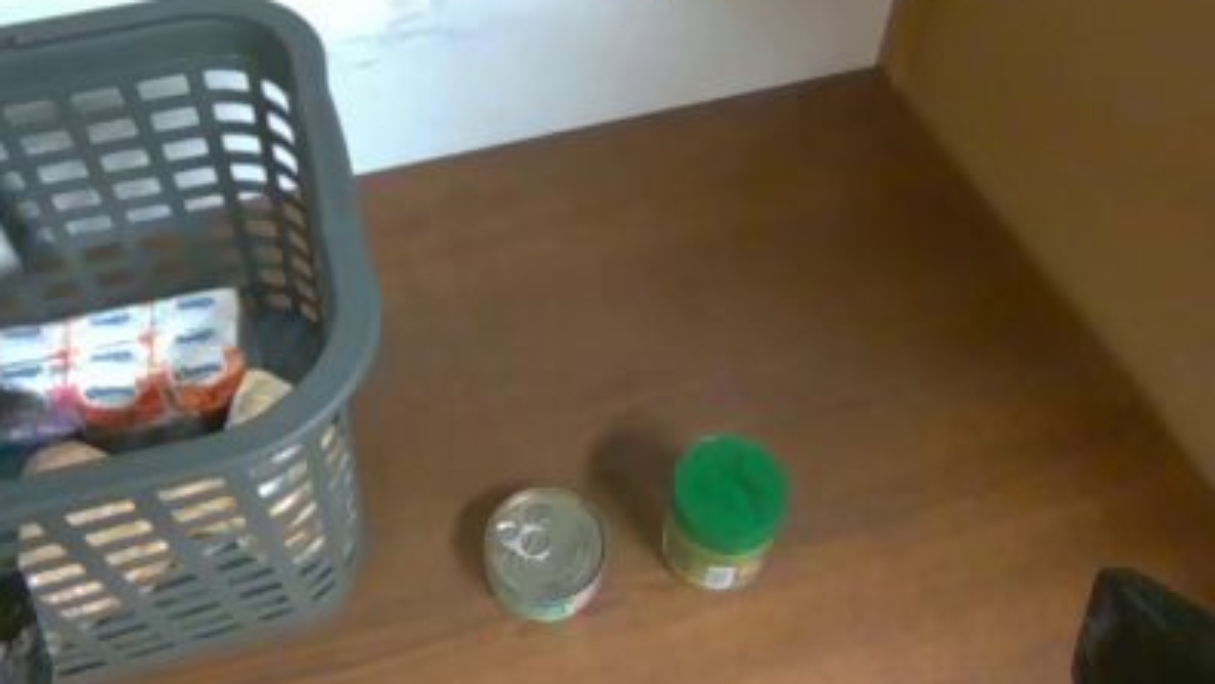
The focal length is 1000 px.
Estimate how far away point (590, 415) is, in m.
0.702
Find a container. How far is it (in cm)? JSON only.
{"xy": [731, 480], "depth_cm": 58.0}
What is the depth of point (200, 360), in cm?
61.3
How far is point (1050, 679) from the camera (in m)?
0.090
